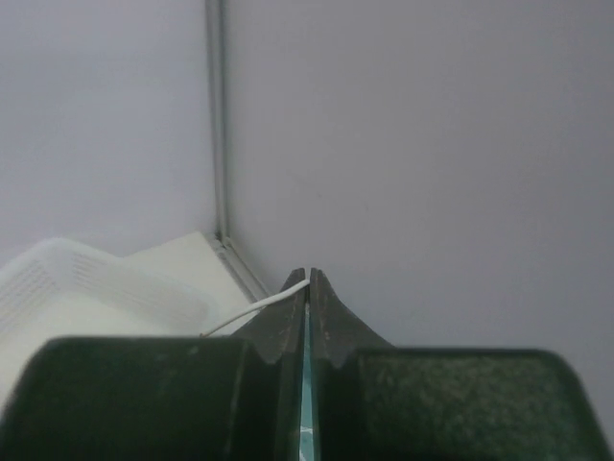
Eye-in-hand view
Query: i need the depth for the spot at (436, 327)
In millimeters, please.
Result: Roughly 459 mm from the viewpoint.
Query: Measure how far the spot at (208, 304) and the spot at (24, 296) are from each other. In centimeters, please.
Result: I get 32.2 cm.
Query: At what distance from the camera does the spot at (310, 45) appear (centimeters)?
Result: I'd say 47.4 cm.
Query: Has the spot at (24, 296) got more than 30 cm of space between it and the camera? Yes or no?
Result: yes
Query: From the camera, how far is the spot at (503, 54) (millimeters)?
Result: Close to 294 mm.
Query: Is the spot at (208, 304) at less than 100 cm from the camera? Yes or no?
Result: yes
